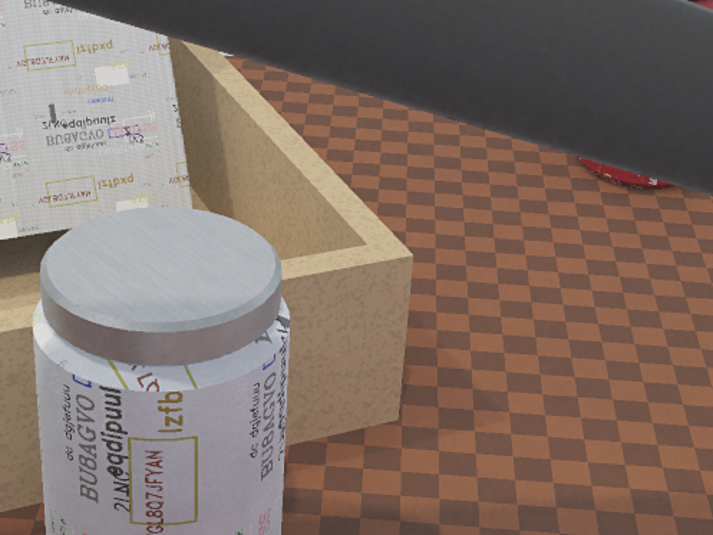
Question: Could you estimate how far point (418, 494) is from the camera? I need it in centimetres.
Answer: Approx. 53.3 centimetres.

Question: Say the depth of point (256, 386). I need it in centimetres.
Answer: Approx. 42.4 centimetres.

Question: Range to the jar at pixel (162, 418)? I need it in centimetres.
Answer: Approx. 41.2 centimetres.

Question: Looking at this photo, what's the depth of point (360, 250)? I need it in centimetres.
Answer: Approx. 53.5 centimetres.

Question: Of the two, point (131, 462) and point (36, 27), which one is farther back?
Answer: Point (36, 27).

